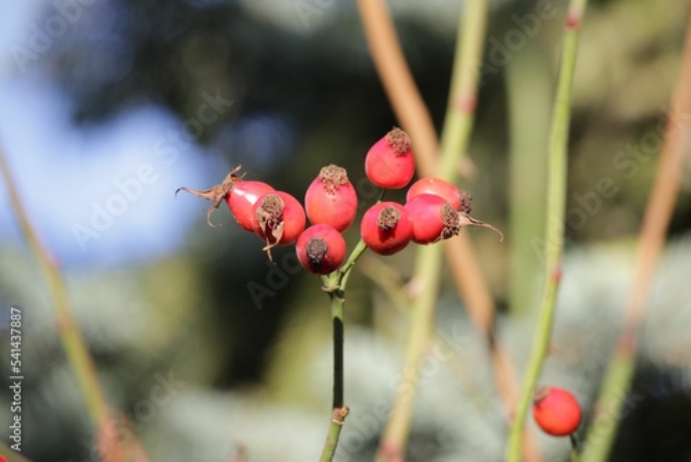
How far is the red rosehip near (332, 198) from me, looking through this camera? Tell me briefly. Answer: Approximately 304mm.
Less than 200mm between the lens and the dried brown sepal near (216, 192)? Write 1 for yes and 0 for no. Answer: 0
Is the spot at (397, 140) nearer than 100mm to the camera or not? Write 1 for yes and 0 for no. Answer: 0
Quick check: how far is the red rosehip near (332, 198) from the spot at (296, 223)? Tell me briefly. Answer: Looks like 11mm.
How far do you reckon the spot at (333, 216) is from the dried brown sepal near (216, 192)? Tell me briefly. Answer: approx 34mm
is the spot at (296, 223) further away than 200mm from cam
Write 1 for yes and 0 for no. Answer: 1
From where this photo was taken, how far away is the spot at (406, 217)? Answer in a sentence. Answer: The spot at (406, 217) sits about 302mm away.
